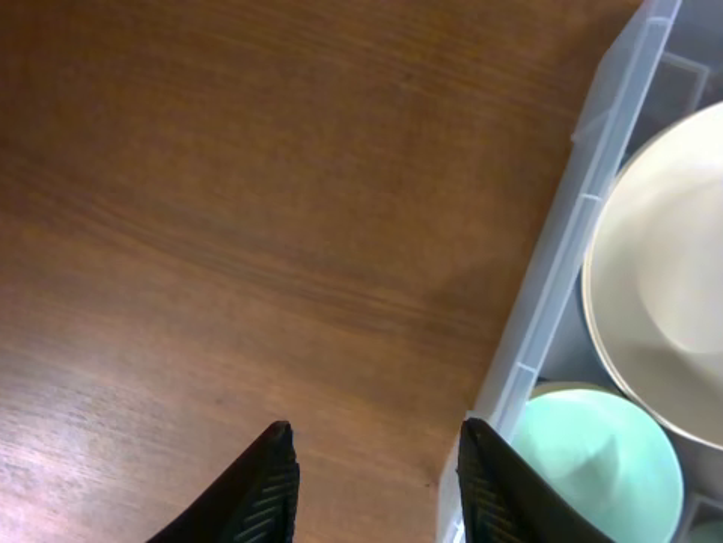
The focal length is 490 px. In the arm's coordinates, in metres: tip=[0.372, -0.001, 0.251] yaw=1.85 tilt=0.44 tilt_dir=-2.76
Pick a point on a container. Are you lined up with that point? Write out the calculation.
Container: pixel (701, 52)
Going straight down, the gripper lands at: (399, 314)
Offset right in the picture ≈ 0.201 m
Offset up in the picture ≈ 0.181 m
Picture right, in the arm's axes = (cos(yaw), sin(yaw)) = (cos(1.85), sin(1.85)) = (-0.276, 0.961)
Picture up, in the arm's axes = (-sin(yaw), cos(yaw)) = (-0.961, -0.276)
Move = offset right × picture right + offset up × picture up = 0.201 × (-0.276, 0.961) + 0.181 × (-0.961, -0.276) = (-0.229, 0.143) m
Target = tip + move = (0.372, -0.001) + (-0.229, 0.143) = (0.143, 0.142) m
Length of the move = √((-0.229)² + 0.143²) = 0.270 m
Lined up (within 0.02 m)? 0.270 ≥ 0.02, so no
